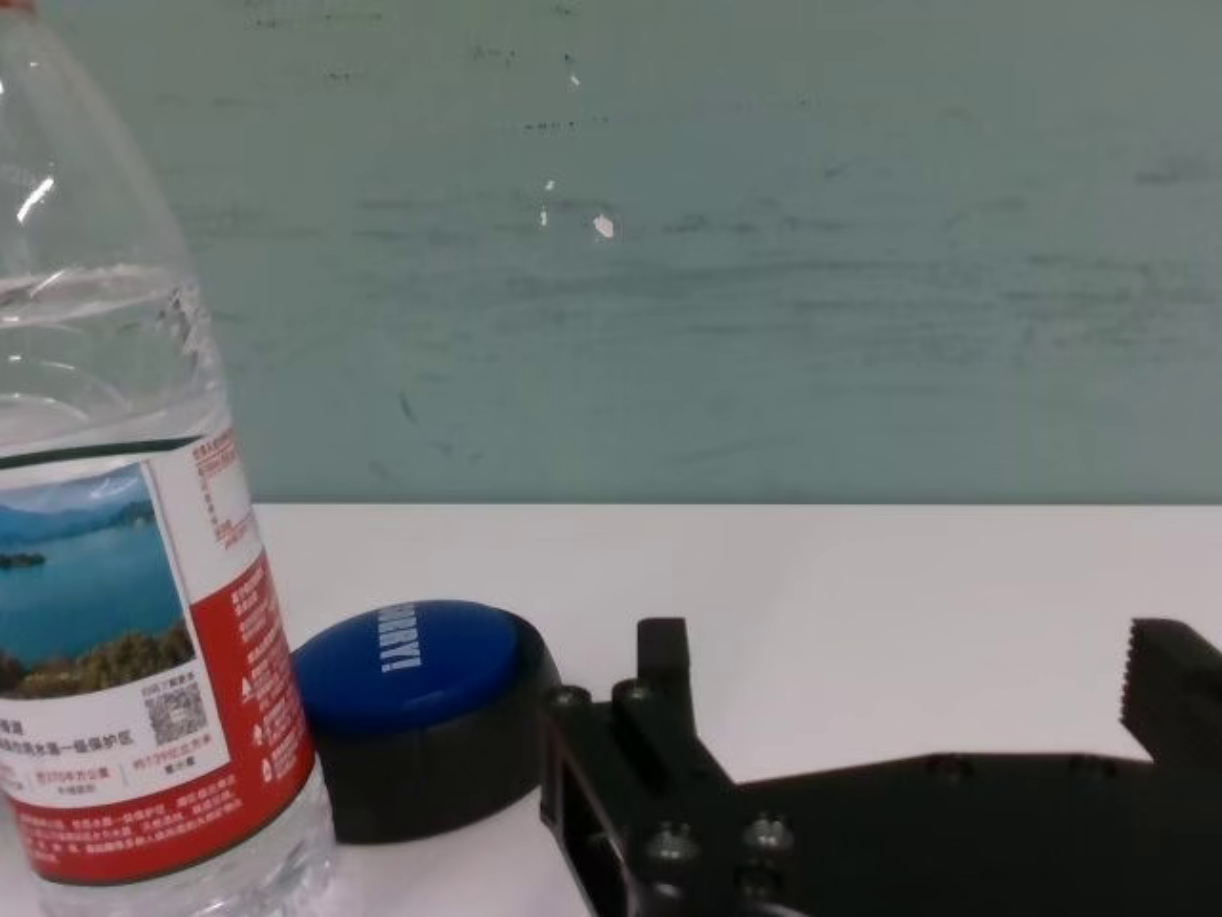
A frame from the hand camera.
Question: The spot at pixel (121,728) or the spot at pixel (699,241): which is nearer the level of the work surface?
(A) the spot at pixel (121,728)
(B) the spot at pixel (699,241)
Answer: (A)

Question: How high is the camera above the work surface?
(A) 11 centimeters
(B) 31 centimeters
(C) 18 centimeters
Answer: (C)

